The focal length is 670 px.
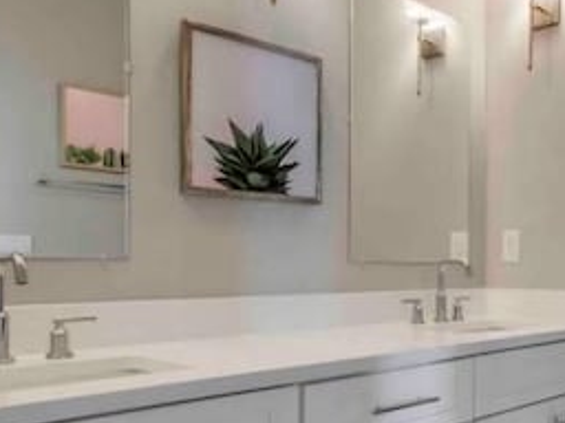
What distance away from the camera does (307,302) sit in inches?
74.7

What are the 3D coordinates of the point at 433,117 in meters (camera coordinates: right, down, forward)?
(0.52, -0.32, 2.27)

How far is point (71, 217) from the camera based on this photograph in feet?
5.13

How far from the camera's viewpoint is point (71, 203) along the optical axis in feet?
5.14

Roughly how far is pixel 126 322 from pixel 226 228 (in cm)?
34

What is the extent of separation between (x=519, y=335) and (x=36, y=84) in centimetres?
121

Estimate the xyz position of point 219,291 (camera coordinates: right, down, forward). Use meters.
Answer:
(-0.14, 0.21, 1.75)

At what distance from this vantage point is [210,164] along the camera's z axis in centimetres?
175

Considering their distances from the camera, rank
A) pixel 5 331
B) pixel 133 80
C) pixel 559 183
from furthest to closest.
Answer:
1. pixel 559 183
2. pixel 133 80
3. pixel 5 331

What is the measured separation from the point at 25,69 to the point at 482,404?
1.21 m

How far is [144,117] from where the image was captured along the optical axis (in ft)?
5.50

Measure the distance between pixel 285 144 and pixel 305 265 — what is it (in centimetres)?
34

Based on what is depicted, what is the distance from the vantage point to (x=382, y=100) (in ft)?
7.09

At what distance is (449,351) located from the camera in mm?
1414

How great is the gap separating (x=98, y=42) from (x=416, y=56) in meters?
1.04

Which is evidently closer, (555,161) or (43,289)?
(43,289)

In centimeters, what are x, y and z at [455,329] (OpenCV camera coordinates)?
(51, 35, 191)

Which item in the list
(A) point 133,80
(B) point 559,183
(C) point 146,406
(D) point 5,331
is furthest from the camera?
(B) point 559,183

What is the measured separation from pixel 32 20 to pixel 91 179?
337 mm

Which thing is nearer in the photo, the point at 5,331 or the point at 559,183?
the point at 5,331

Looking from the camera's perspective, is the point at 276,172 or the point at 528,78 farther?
the point at 528,78

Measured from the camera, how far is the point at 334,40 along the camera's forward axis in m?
2.05

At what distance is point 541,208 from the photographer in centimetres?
218
